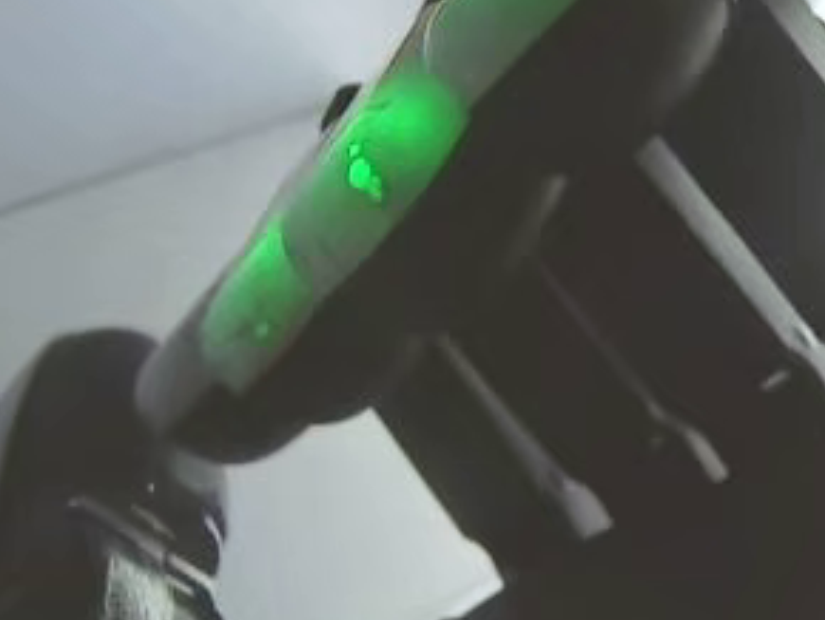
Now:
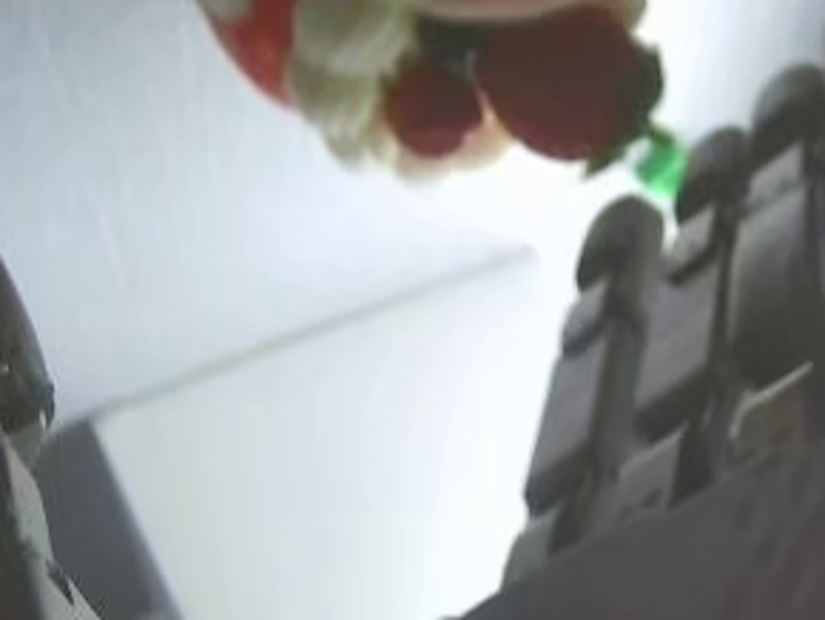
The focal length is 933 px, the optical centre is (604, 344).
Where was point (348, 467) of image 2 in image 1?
[166, 288]
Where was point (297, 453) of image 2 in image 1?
[115, 275]
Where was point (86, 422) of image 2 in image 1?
out of view
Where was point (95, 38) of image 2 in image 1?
out of view
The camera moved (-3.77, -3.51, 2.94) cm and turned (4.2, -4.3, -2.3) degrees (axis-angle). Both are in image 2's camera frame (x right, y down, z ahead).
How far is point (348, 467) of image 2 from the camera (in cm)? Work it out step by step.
Match in image 1: (166, 288)
Lens distortion: small
Corrected for the turn = (166, 288) rotated by (-4.2, 4.3, 2.3) degrees = (251, 342)
Parallax in y = 342 - 467 = -125 px
Pixels from centre = 342 - 344 = -2 px
Depth = (focal length * move down - pixels from centre * move ahead) / parallax = (933 * (-3.51) - (-2) * 2.94) / (-125) = (-3274.83 - (-5.88)) / (-125) = -3268.95 / (-125) = 26.2 cm
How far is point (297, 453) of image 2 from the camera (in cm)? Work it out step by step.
Match in image 1: (115, 275)
Lens distortion: small
Corrected for the turn = (115, 275) rotated by (-4.2, 4.3, 2.3) degrees = (204, 327)
Parallax in y = 327 - 453 = -126 px
Pixels from centre = 327 - 344 = -17 px
Depth = (focal length * move down - pixels from centre * move ahead) / parallax = (933 * (-3.51) - (-17) * 2.94) / (-126) = (-3274.83 - (-49.98)) / (-126) = -3224.85 / (-126) = 25.6 cm
